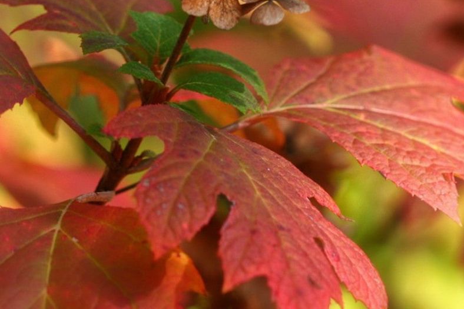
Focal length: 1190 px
the orange tinted leaf @ 78,85 est. width ... 0.044 m
the orange tinted leaf @ 78,85/the lobed leaf @ 225,64 closer to camera ... the lobed leaf
